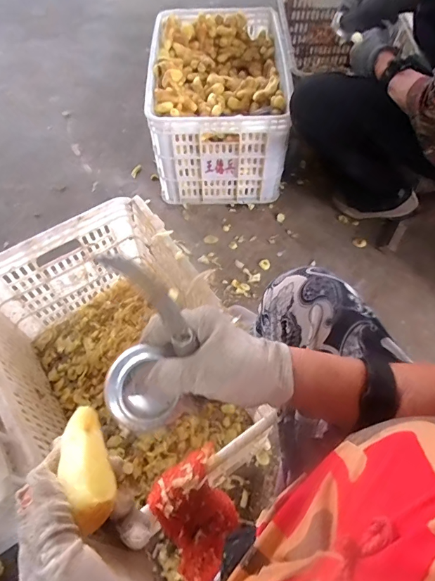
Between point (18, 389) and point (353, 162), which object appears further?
point (353, 162)

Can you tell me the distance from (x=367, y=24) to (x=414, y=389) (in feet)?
2.981

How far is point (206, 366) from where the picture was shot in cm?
29.5

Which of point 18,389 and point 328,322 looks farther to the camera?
point 18,389

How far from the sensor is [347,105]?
79.9cm

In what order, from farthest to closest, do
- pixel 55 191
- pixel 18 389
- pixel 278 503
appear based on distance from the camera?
pixel 55 191, pixel 18 389, pixel 278 503

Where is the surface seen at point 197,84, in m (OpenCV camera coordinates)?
(-0.052, -0.524, 1.006)

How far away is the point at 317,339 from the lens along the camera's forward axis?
440mm

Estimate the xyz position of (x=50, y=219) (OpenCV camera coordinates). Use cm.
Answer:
(-47.5, -20.1, 112.6)

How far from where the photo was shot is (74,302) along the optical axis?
0.953 m

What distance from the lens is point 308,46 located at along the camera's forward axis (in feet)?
4.084

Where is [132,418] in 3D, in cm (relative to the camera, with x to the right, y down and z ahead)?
(-6.4, 9.6, 30.0)

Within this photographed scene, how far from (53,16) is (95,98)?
19.81 inches

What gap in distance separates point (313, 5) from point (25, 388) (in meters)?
1.216

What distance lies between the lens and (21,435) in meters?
0.585

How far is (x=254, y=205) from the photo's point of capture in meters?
1.138

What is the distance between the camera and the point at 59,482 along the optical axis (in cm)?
25.5

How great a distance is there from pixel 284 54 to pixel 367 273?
1.947 ft

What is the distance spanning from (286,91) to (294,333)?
2.425ft

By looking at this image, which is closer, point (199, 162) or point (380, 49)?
point (380, 49)

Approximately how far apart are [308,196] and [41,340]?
2.623ft

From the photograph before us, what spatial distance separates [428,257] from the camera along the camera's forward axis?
0.996 meters

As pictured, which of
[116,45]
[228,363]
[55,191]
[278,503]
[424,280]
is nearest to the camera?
[228,363]
